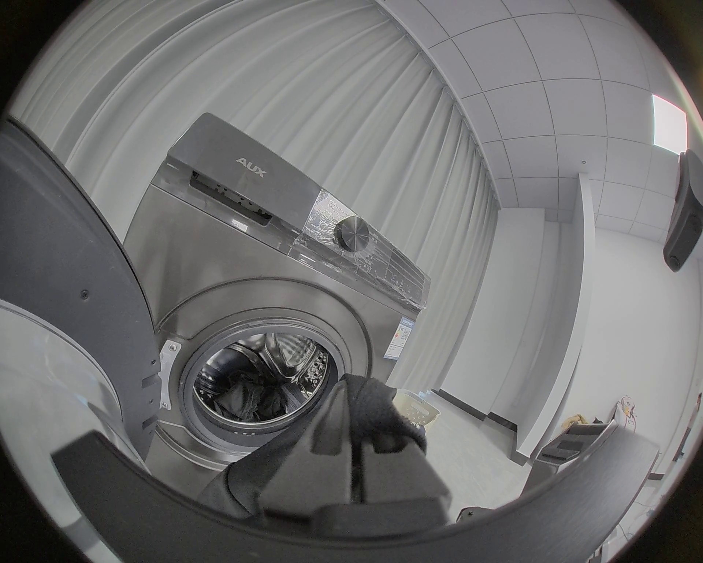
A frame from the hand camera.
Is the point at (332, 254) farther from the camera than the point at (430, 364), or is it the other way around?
The point at (430, 364).
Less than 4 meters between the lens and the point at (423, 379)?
Yes.
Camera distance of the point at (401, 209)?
1.12 meters.
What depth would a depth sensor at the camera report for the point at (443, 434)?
1.15 meters.
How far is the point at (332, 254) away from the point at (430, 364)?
1.95 meters.
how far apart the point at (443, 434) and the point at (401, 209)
1.72 meters.
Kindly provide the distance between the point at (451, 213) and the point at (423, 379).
1.65 meters.
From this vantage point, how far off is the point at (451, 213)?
1.47 meters.
